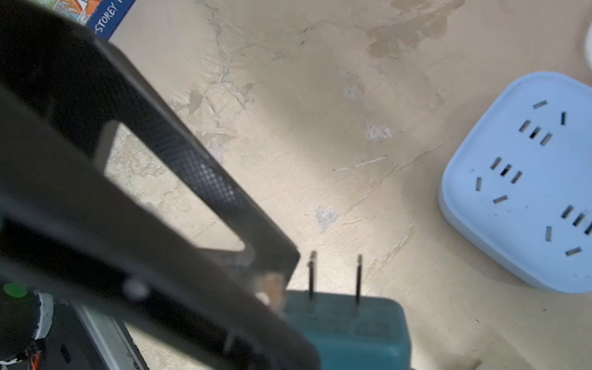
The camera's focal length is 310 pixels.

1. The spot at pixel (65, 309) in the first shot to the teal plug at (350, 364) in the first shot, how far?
302 millimetres
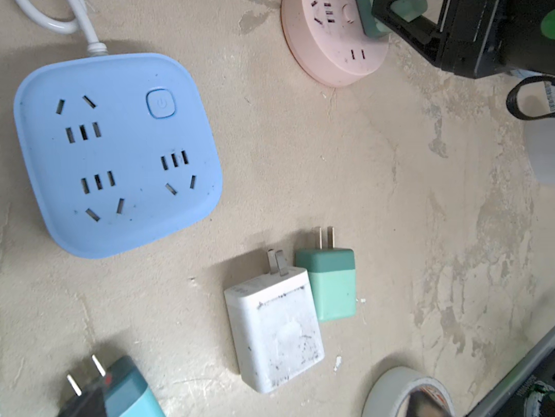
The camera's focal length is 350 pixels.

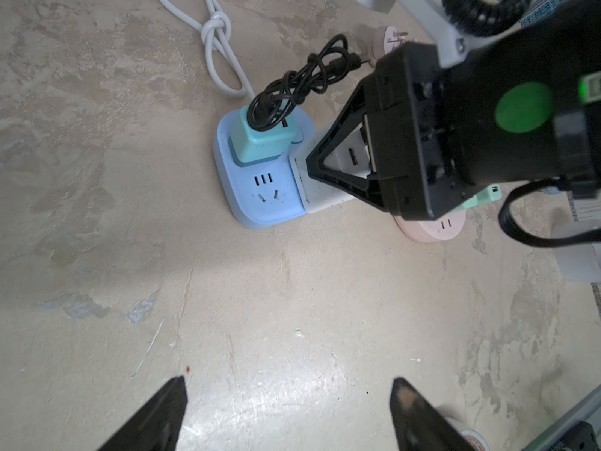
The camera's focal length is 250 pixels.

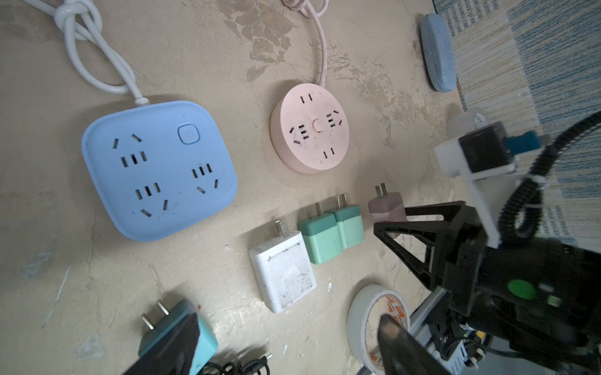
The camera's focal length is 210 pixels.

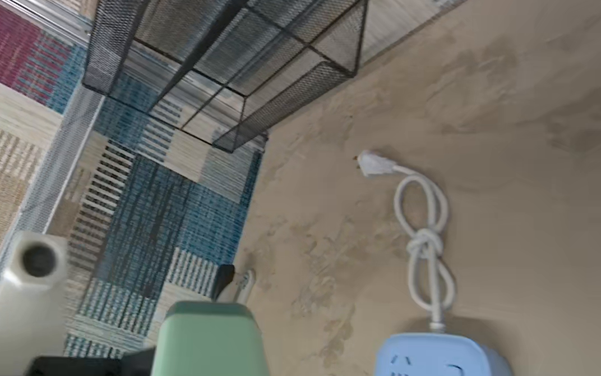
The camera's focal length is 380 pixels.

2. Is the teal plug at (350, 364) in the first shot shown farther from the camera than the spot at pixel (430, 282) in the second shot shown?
No
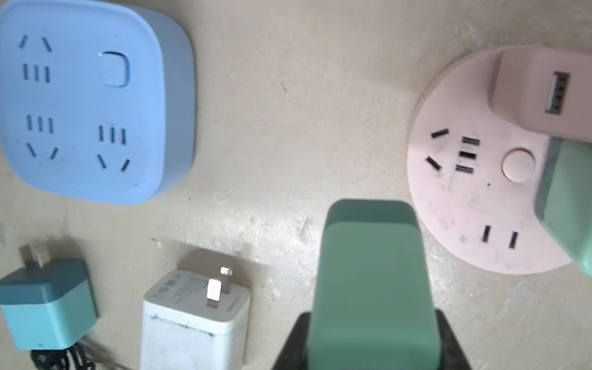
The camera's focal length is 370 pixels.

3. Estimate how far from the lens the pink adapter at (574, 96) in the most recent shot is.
97 millimetres
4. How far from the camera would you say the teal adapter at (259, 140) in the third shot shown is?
175 millimetres
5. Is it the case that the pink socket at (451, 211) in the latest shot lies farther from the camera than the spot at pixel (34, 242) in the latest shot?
No
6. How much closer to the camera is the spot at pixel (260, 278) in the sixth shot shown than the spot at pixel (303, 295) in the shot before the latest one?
279 millimetres
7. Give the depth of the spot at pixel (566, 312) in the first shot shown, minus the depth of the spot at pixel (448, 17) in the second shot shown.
-52 millimetres
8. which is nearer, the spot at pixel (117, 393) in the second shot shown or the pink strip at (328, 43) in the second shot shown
The spot at pixel (117, 393) in the second shot shown
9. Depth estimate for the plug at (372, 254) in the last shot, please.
87 millimetres
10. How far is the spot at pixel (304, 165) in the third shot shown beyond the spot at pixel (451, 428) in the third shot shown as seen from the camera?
141 millimetres
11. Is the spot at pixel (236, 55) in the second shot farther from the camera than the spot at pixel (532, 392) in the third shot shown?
No
